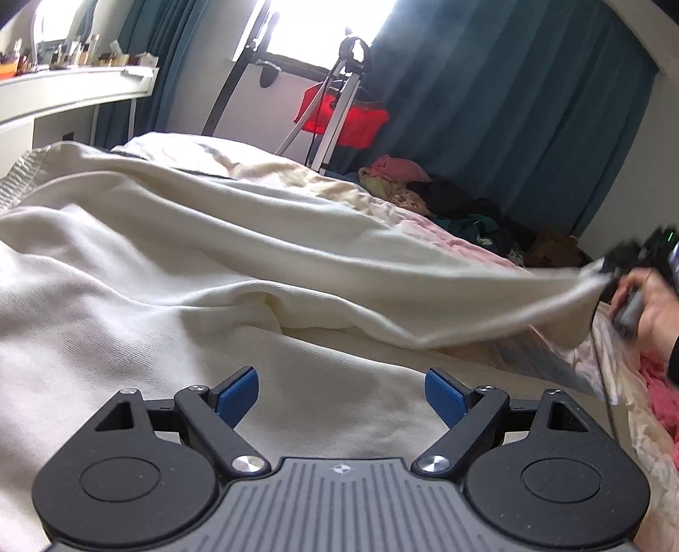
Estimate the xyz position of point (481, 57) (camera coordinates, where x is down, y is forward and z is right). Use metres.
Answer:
(-1.170, 1.111, 0.668)

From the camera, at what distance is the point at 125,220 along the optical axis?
0.26 metres

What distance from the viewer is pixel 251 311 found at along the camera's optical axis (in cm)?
23.3

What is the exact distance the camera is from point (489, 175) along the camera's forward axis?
1459mm

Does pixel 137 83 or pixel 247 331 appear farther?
pixel 137 83

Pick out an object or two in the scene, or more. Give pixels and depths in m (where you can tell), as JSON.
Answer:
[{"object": "cream sweatshirt", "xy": [140, 272], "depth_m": 0.237}, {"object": "white desk", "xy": [64, 94]}, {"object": "stand", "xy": [340, 115], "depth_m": 0.998}]

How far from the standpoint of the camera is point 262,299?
9.41 inches

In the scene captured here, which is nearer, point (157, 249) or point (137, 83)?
point (157, 249)

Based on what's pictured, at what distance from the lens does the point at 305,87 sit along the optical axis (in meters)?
1.41

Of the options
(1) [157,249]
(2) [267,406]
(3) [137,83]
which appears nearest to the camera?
(2) [267,406]

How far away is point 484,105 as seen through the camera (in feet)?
4.13

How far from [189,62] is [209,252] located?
1.85 m

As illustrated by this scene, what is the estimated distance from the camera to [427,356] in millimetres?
288

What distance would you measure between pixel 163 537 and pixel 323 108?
128.8 cm

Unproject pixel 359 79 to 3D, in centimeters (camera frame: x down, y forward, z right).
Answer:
(-77.5, 94.2, 5.1)

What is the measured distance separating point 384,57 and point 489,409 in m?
1.63

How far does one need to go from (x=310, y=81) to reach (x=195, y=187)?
4.897ft

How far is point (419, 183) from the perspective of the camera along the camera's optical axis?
52.06 inches
